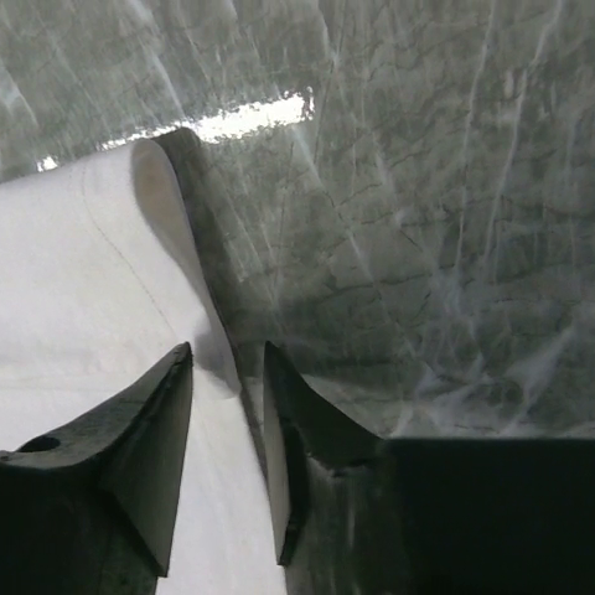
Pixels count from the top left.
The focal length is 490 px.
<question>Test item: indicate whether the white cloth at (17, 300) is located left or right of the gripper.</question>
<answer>left</answer>
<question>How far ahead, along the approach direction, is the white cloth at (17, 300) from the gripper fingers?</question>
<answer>approx. 1.3 inches</answer>
